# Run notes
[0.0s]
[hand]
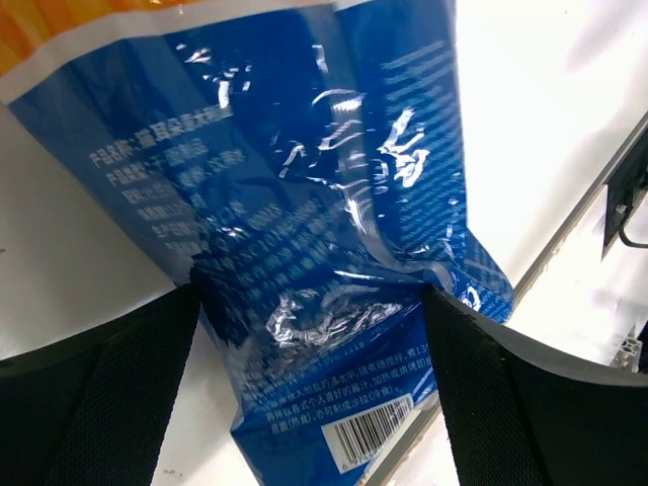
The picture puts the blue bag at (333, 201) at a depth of 121 mm.
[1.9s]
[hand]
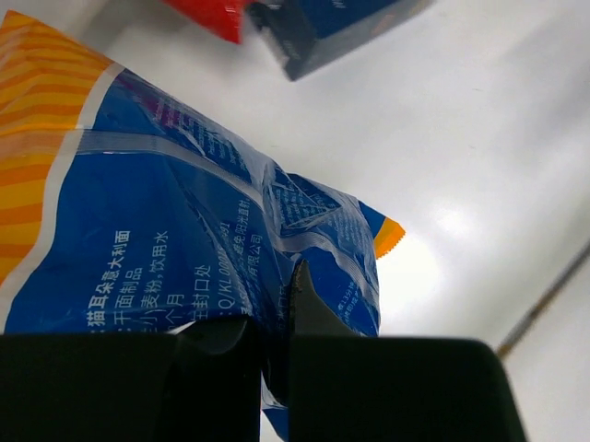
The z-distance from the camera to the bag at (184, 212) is 111 mm.
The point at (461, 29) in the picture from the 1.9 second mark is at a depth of 429 mm.
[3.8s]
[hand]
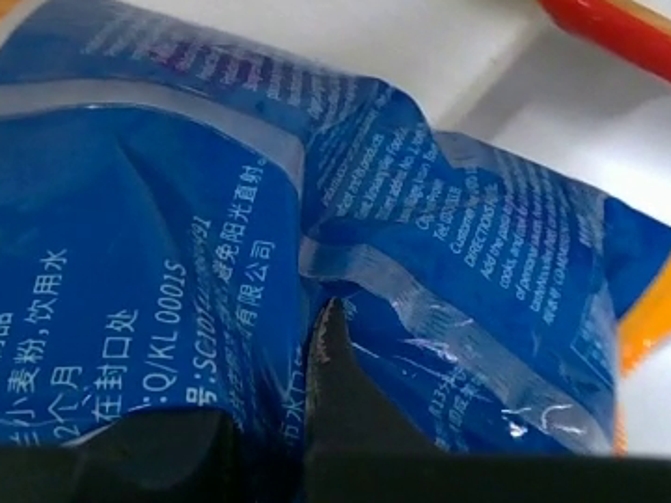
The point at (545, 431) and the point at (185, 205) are 74 mm apart.
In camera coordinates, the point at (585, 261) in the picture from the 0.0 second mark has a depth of 455 mm.
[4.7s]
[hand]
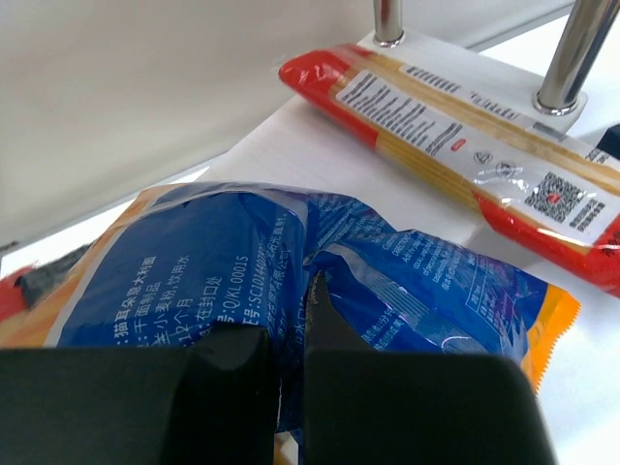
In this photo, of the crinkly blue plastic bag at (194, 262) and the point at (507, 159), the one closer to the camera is the crinkly blue plastic bag at (194, 262).
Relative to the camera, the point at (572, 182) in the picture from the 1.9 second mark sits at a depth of 461 mm.
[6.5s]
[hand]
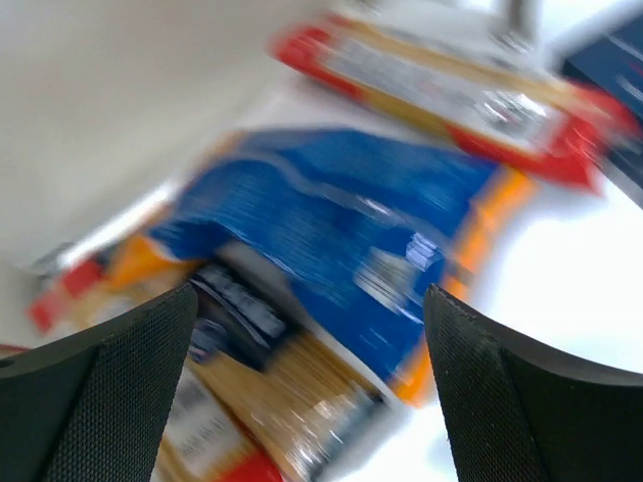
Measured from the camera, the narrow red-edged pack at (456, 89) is 293 mm away.
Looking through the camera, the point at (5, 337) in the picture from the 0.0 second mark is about 124 mm away.
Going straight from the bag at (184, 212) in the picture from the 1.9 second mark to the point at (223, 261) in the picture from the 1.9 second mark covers 21 mm.
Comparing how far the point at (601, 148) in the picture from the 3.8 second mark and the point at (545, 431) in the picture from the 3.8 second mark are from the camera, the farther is the point at (601, 148) in the picture from the 3.8 second mark.
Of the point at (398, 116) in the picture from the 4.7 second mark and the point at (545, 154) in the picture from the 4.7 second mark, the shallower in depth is the point at (545, 154) in the picture from the 4.7 second mark.
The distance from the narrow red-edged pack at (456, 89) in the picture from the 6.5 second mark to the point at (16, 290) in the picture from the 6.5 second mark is 530 mm.
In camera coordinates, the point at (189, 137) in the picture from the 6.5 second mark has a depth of 508 mm.
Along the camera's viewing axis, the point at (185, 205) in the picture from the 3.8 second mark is 121 mm out.
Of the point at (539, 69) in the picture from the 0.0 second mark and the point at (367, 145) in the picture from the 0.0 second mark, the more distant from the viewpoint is the point at (539, 69) in the picture from the 0.0 second mark.
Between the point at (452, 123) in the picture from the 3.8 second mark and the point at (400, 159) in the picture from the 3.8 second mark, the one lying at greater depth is the point at (452, 123) in the picture from the 3.8 second mark.
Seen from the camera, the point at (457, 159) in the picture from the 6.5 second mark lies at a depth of 261 mm.
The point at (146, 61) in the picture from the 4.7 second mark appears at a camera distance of 345 mm.
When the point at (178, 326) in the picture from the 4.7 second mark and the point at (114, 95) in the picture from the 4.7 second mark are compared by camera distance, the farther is the point at (114, 95) in the picture from the 4.7 second mark.
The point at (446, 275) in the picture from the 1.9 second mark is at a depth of 387 mm.
